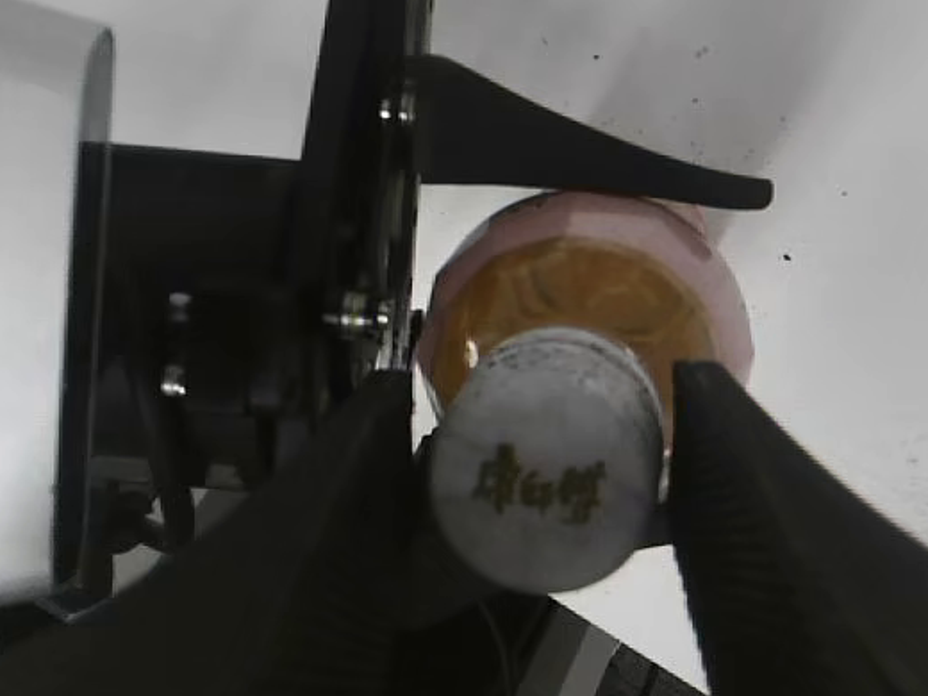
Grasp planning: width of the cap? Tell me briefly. Close to 3 centimeters.
